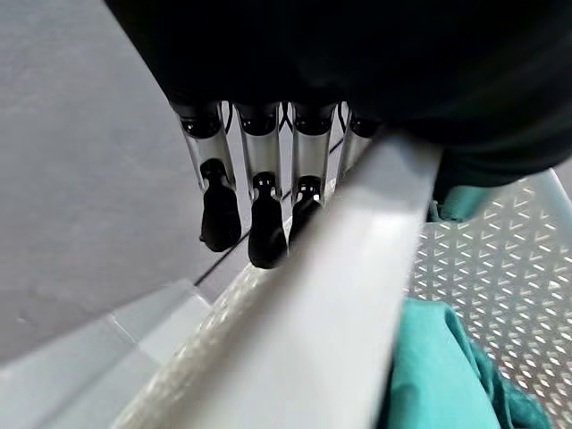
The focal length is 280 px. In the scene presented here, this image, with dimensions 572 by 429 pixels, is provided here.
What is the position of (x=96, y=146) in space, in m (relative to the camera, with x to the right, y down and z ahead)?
(-0.349, -0.148, 0.493)

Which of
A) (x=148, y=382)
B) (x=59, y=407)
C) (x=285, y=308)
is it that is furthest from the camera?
(x=148, y=382)

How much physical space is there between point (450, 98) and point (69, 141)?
61.1cm

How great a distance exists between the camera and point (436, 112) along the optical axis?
7.2cm

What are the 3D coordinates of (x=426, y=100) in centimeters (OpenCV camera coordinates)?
(3.4, -3.3, 7.2)

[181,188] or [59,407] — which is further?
[181,188]

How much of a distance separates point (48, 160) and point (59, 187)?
0.163ft

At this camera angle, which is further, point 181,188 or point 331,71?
point 181,188

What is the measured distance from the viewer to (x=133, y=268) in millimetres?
498

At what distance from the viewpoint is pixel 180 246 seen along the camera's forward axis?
0.513 metres

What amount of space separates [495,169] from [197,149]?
11.6 centimetres

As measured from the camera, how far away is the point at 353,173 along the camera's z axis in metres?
0.086

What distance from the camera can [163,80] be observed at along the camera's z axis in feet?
0.273

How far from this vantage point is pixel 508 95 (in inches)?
2.60

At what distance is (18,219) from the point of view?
1.536 feet

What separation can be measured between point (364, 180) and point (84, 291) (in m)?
0.566

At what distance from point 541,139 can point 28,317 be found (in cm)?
66.3

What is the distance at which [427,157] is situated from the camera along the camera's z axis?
0.291 feet

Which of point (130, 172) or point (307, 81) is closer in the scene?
point (307, 81)

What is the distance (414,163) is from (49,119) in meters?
0.631

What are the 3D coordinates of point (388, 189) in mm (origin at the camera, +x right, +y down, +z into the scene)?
(27, -12, 80)

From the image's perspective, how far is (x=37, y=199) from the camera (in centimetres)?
47.4

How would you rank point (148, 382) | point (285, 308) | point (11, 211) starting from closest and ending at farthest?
point (285, 308), point (148, 382), point (11, 211)
